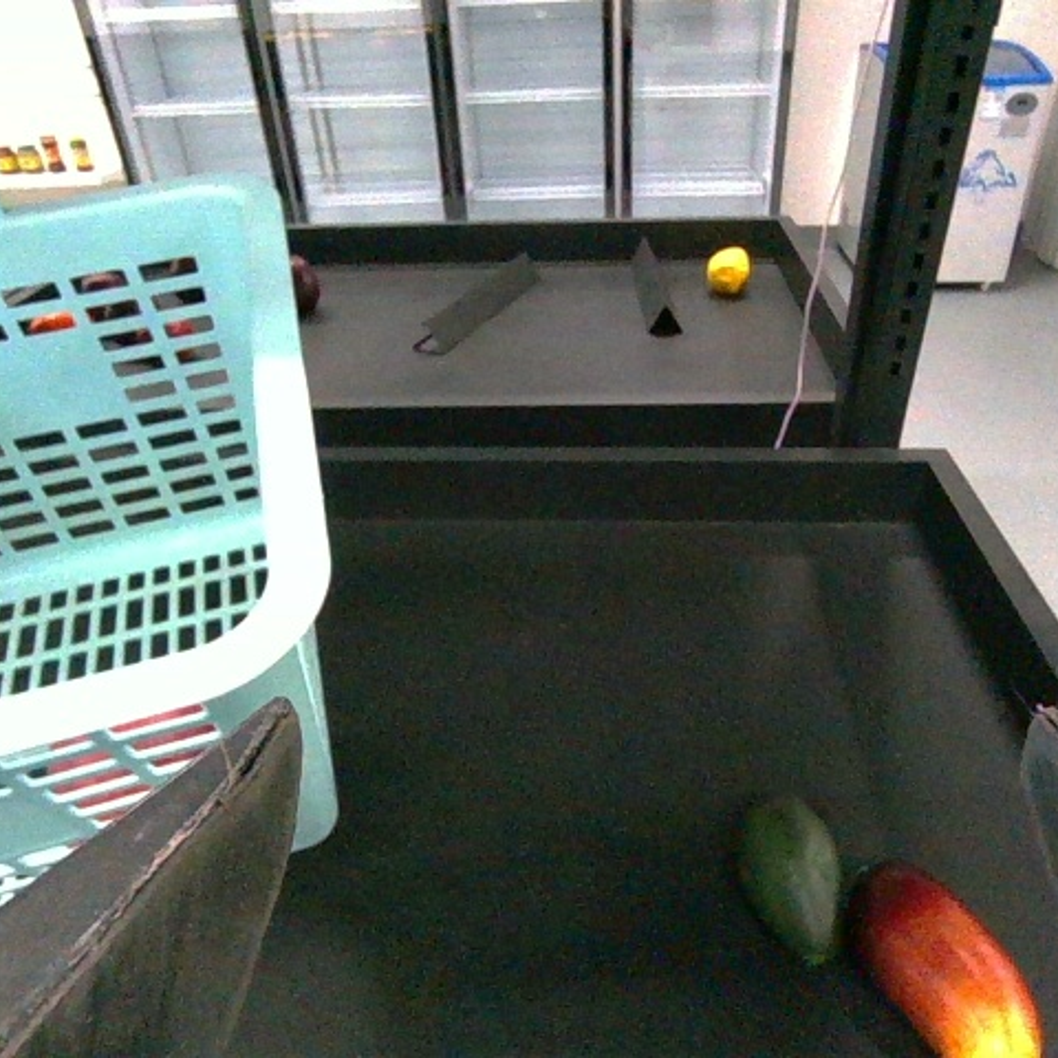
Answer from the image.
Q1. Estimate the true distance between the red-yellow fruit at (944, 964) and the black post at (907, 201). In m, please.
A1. roughly 0.573 meters

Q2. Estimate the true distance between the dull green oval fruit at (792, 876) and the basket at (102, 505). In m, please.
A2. roughly 0.428 meters

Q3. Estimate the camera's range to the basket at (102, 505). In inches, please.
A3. roughly 18.7 inches

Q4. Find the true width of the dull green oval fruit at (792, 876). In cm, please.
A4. roughly 5.4 centimeters

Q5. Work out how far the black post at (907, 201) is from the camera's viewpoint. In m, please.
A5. roughly 0.717 meters

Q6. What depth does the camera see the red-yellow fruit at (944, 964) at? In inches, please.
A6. roughly 16.9 inches

